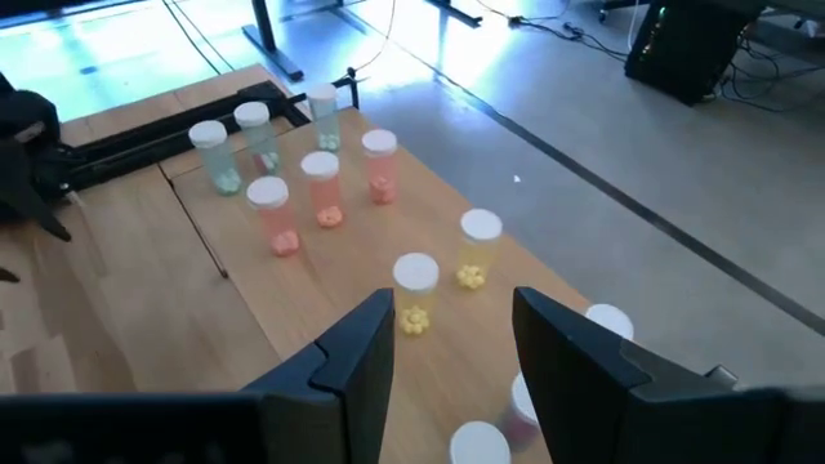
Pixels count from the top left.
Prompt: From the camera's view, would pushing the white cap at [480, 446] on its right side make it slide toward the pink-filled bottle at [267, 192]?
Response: yes

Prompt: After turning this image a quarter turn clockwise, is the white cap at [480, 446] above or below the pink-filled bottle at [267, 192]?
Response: below

